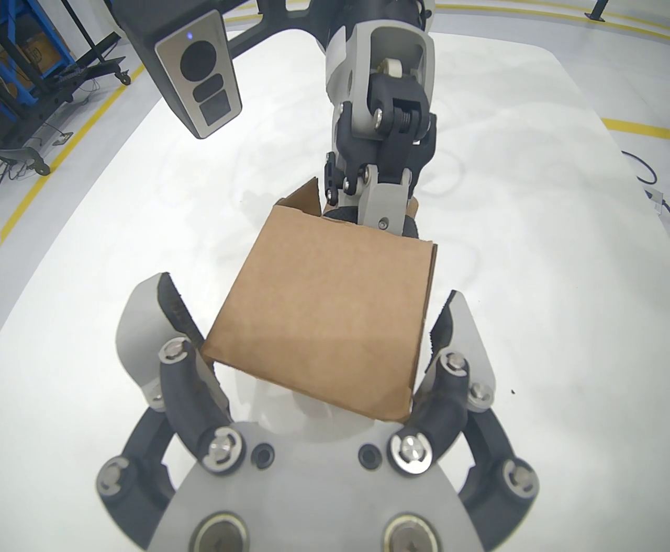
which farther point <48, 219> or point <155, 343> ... point <48, 219>
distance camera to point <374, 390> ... 90 millimetres
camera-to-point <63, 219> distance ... 1147 millimetres
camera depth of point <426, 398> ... 75 millimetres
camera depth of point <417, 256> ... 109 millimetres
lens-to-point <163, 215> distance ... 239 millimetres
